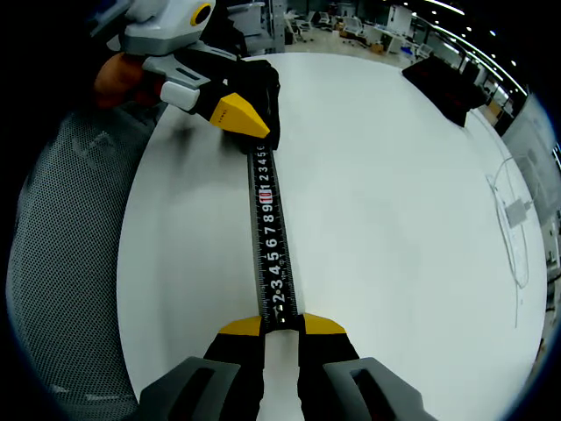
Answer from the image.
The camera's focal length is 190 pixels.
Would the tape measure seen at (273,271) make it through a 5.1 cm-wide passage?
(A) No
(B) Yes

B

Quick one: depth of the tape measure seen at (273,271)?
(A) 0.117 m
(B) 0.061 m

A

